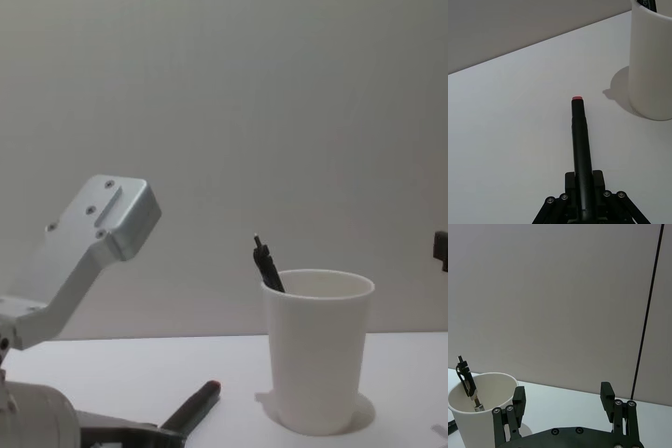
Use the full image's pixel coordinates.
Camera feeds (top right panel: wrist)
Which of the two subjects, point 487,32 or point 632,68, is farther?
point 487,32

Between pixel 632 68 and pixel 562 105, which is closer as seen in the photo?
pixel 632 68

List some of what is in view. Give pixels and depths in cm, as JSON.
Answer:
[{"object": "pen", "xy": [581, 144], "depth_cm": 18.3}, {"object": "cup", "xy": [669, 62], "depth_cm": 14.4}]

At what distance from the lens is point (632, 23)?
153 mm

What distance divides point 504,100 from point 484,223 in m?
0.13

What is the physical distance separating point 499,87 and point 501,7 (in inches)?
4.21

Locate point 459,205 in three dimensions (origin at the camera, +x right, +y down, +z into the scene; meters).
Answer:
(-0.083, 0.078, 0.177)

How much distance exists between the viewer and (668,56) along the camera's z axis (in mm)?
141

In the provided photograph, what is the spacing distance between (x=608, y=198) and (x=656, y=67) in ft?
0.35

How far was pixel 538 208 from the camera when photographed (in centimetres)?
16.9

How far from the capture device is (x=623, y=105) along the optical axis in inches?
8.72

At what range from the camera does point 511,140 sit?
21.1 centimetres

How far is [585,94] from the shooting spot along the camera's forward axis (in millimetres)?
236

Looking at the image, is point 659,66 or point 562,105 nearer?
point 659,66

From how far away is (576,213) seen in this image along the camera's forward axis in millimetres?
148

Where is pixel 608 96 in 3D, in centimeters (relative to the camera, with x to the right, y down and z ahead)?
(5.6, -1.7, 23.0)

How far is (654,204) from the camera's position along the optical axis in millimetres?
160

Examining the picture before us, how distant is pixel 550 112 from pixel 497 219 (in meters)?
0.11
